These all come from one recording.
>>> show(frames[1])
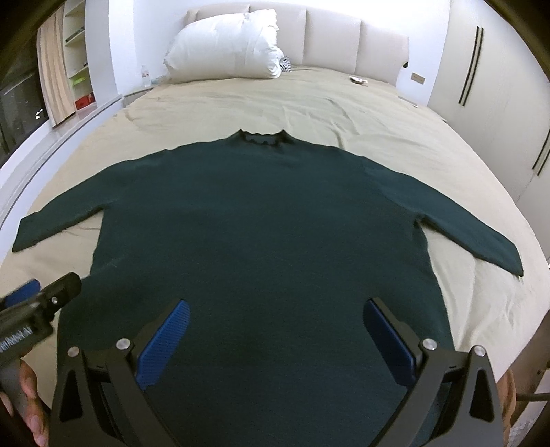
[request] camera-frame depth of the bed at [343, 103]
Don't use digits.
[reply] sixty-three centimetres
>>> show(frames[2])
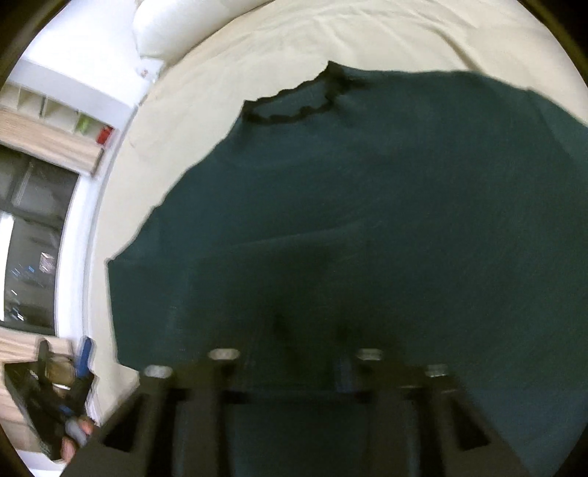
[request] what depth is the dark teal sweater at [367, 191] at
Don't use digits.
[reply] twelve centimetres
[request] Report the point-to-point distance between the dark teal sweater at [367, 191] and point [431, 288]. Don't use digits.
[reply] six centimetres
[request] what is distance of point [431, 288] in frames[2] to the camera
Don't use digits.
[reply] nine centimetres
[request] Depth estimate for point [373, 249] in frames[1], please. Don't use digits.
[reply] twenty-four centimetres
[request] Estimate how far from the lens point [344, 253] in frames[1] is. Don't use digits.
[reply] twenty-three centimetres
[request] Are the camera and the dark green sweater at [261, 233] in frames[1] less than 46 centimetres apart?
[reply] yes
